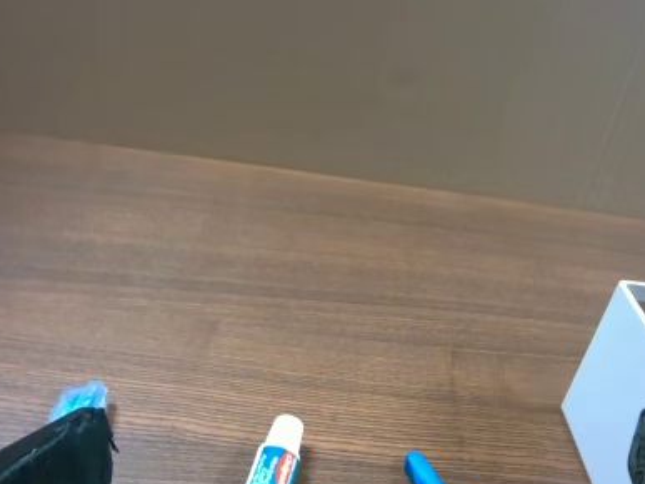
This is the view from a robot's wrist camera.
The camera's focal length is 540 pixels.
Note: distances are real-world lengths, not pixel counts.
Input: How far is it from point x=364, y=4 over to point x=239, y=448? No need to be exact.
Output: As the crow flies, point x=364, y=4 to point x=239, y=448 is 42 centimetres.
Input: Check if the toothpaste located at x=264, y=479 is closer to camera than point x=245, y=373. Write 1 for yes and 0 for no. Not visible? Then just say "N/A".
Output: 1
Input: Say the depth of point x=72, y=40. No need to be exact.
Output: The range from the camera to point x=72, y=40 is 57 centimetres.
